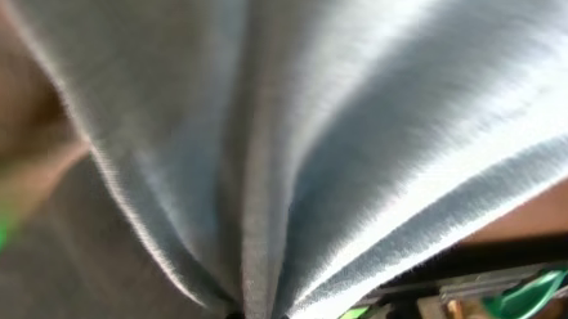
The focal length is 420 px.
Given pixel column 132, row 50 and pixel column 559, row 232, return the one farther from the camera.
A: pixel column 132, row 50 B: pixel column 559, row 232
B

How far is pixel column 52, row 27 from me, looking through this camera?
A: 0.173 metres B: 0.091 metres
B

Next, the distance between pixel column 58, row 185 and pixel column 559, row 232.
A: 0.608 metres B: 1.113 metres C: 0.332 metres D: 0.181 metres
C

